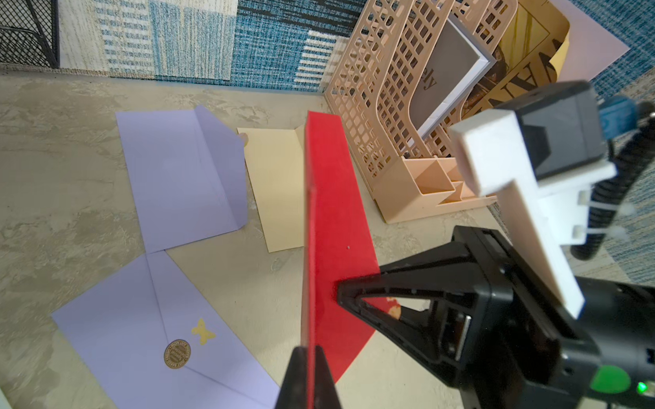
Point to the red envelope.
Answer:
(337, 225)

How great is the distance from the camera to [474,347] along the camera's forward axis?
0.447ft

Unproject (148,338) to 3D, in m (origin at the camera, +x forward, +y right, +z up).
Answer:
(0.253, -0.182, -0.128)

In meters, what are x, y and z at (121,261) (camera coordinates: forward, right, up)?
(0.277, -0.229, -0.060)

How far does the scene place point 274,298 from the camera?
0.326 metres

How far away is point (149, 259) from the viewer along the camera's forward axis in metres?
0.289

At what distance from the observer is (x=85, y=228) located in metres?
0.278

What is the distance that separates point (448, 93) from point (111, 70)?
54.3 cm

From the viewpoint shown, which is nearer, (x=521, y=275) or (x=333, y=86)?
(x=521, y=275)

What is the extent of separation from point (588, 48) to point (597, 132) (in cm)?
46.2

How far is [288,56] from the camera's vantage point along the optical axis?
51.1 centimetres

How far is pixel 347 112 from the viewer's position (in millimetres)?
537

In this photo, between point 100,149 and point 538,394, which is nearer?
point 538,394

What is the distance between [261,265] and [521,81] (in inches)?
21.37

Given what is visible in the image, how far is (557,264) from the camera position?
0.124m

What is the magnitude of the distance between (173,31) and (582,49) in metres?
0.621

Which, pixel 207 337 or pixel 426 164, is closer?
pixel 207 337

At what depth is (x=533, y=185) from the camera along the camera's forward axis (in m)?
0.122
